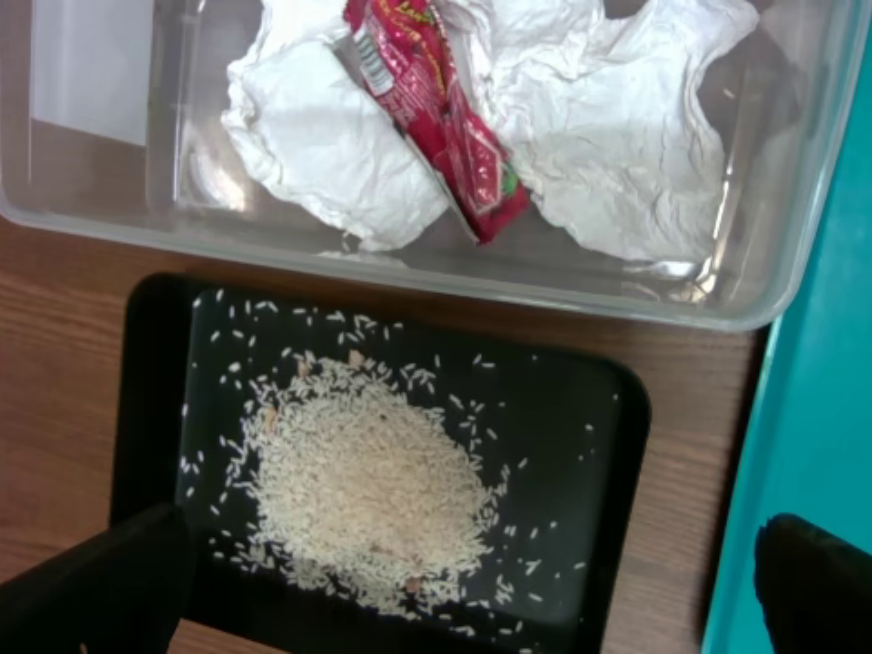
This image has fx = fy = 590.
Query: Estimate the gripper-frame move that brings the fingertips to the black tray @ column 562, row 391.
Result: right: 4.3 cm, down: 9.0 cm and forward: 18.7 cm
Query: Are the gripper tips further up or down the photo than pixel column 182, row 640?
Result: up
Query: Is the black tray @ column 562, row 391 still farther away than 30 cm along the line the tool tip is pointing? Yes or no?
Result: no
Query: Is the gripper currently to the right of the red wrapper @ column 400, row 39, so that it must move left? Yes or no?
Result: yes
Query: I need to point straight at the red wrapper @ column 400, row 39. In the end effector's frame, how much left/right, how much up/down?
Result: left: 3.5 cm and up: 7.3 cm
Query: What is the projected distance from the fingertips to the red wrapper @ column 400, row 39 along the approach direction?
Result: 22.7 cm
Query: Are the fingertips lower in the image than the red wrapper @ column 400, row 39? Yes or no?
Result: yes
